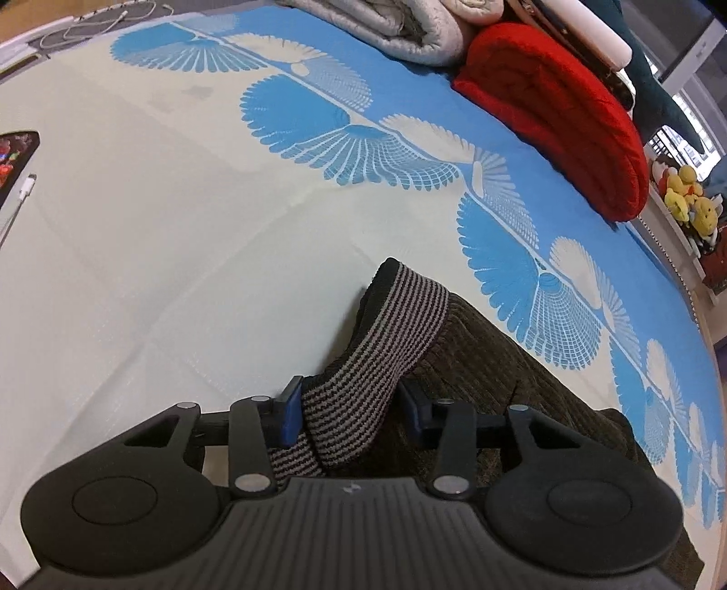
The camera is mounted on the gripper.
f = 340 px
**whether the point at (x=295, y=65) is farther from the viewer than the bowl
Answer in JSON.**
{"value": null}

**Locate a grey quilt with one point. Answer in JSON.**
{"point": [386, 27]}

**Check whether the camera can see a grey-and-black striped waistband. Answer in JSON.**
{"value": true}

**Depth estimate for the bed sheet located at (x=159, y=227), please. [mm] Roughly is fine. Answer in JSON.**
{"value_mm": 205}

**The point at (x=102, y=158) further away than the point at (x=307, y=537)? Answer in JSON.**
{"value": true}

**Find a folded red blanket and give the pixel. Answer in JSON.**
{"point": [559, 113]}

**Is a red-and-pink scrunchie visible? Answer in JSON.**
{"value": false}

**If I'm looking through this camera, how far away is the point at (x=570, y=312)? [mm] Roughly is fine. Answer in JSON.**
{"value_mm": 373}

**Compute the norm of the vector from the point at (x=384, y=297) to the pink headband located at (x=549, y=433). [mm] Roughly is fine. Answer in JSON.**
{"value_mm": null}

